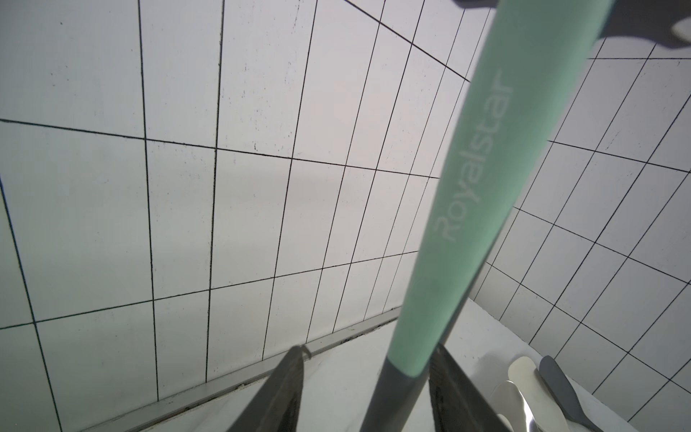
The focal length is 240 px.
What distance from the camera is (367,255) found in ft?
1.460

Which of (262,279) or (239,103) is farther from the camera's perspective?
(262,279)

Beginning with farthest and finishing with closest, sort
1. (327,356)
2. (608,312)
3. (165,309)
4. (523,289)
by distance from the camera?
(523,289)
(608,312)
(327,356)
(165,309)

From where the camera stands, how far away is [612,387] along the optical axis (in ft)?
1.620

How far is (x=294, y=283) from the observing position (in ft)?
1.207

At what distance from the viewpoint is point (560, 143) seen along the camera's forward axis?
1.803 ft

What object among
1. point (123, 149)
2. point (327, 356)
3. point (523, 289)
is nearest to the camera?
point (123, 149)

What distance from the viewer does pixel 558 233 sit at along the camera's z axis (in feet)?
1.833

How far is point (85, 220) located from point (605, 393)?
868 millimetres

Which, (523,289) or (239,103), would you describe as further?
(523,289)

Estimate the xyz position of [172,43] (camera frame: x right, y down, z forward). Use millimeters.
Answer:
(-143, -125, 186)

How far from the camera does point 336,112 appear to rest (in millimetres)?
293

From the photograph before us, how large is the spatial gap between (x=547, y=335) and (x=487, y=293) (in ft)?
0.496

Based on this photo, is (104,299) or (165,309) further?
(165,309)

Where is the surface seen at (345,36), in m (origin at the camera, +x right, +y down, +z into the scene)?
(-0.013, -0.183, 0.262)

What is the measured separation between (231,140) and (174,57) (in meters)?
0.069

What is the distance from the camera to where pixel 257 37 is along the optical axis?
0.217m

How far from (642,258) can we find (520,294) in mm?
235

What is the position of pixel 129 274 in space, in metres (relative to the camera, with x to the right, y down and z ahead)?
(-0.219, 0.051, 0.232)

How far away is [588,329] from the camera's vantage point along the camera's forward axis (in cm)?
52.1

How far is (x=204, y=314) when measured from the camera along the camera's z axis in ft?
0.974

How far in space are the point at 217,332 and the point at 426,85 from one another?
1.417ft

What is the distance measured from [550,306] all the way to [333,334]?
0.515 meters
